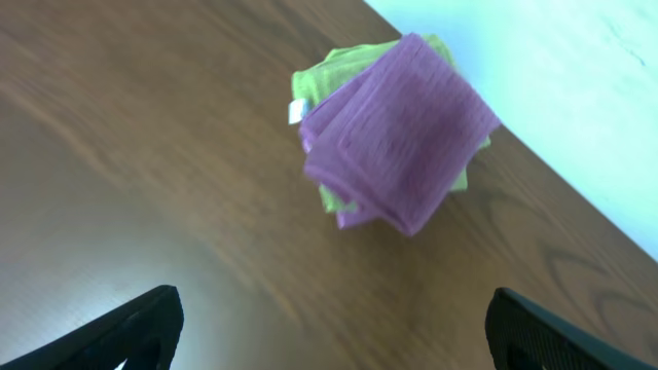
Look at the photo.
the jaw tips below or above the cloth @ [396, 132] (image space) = below
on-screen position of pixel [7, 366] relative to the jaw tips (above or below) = below
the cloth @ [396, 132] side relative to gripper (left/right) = right
